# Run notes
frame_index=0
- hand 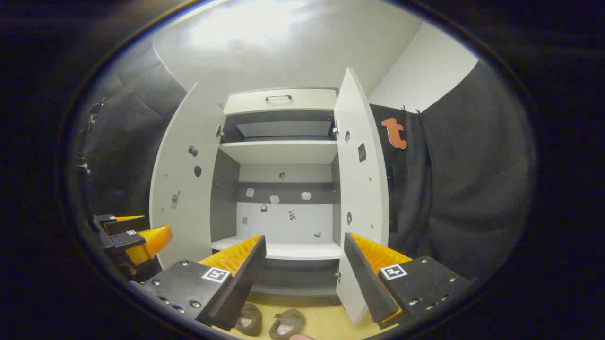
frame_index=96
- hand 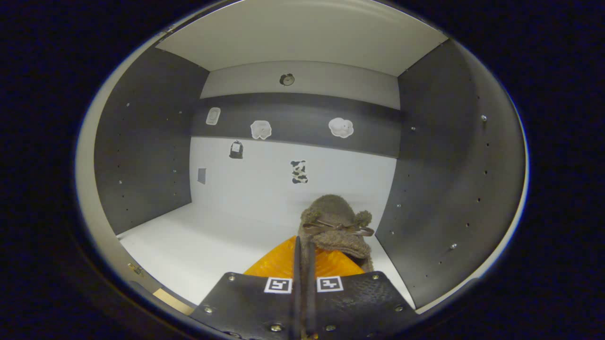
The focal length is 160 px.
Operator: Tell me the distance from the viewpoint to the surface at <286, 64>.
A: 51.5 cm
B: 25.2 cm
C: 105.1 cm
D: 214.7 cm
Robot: B
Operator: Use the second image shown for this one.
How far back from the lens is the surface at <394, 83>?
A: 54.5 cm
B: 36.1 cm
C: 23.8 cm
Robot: C
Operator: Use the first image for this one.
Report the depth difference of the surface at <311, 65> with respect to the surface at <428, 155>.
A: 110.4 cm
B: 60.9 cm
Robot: B
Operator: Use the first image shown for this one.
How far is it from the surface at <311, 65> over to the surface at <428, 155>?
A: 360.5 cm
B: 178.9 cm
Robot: B
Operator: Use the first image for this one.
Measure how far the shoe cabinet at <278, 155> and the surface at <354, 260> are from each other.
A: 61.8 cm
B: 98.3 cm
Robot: A
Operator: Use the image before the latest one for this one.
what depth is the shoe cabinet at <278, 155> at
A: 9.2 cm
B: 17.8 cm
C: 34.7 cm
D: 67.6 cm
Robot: D
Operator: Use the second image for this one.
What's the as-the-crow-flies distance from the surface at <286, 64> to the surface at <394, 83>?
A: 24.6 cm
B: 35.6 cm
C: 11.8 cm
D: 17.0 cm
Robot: A
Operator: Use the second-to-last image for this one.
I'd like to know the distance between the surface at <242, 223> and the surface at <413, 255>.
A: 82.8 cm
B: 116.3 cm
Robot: B
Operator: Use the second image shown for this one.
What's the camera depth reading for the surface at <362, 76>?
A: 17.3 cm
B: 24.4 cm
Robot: B
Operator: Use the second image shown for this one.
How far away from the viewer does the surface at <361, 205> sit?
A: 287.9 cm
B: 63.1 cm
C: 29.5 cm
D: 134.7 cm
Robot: C
